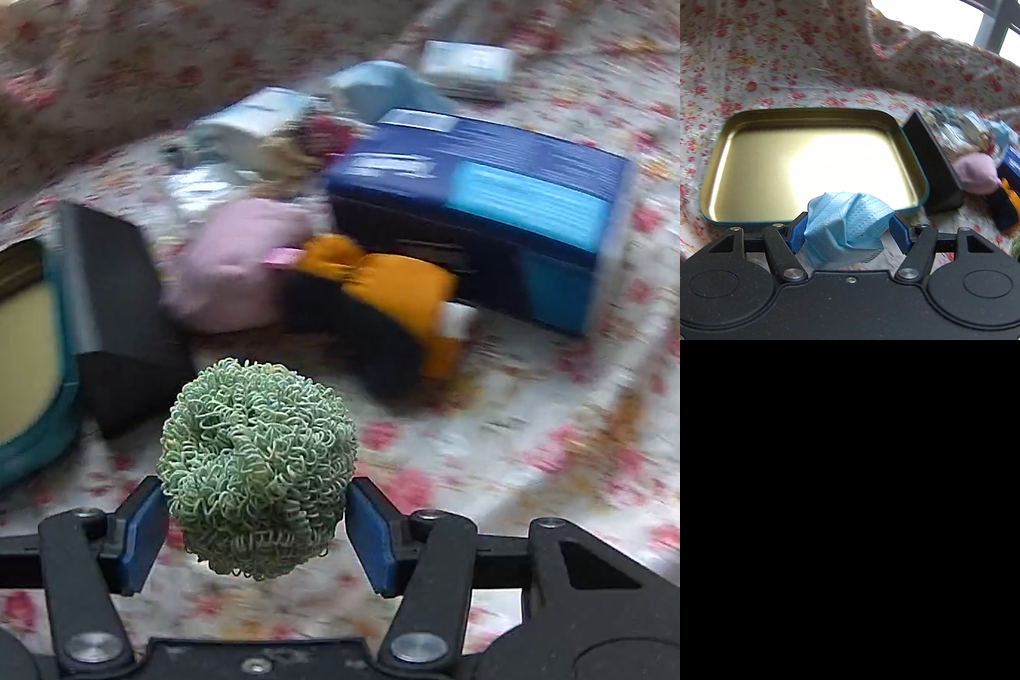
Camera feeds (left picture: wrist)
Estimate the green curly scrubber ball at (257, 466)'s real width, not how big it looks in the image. ~1.7 inches.
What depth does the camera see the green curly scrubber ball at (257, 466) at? ~4.4 inches.
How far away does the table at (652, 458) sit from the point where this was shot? ~8.1 inches.
